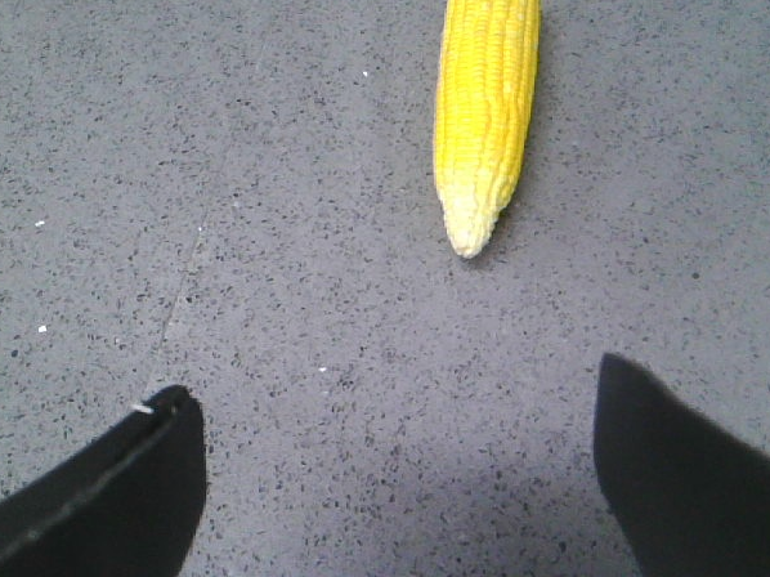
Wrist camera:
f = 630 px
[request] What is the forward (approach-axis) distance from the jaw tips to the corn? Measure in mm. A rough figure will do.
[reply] For the fingertips to be even with the corn, the arm must advance 225 mm.
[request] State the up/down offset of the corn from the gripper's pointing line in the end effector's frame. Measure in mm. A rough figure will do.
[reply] The TCP, moving up or down in the tool frame to center on the corn, needs to go 49 mm up.
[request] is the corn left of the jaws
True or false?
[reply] false
